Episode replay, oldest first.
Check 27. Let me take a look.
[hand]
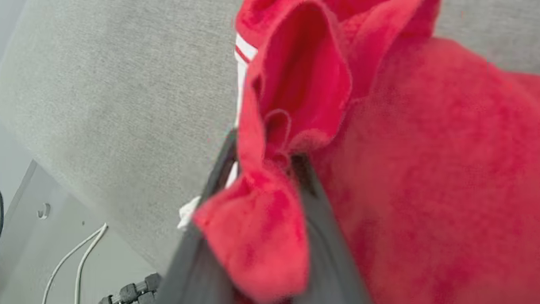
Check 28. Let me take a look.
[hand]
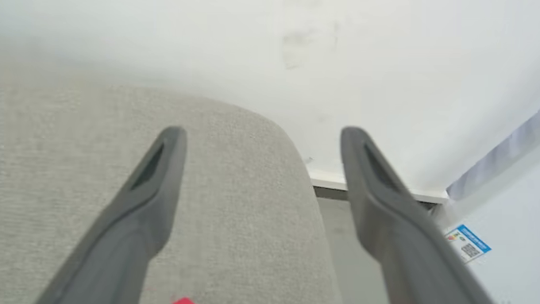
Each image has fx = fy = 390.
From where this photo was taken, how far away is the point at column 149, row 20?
49.4 cm.
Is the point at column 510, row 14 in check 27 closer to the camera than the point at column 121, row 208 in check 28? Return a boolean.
False
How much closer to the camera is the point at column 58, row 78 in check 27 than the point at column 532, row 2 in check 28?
11.4 cm.
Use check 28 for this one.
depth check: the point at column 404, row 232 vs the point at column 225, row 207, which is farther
The point at column 225, row 207.
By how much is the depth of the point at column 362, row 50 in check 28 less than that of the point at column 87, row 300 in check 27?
29.9 cm.
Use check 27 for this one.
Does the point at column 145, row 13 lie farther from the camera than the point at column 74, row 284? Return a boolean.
False
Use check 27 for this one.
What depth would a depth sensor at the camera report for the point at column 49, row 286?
94.3 cm.
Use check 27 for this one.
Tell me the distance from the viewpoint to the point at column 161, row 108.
30.4 cm.
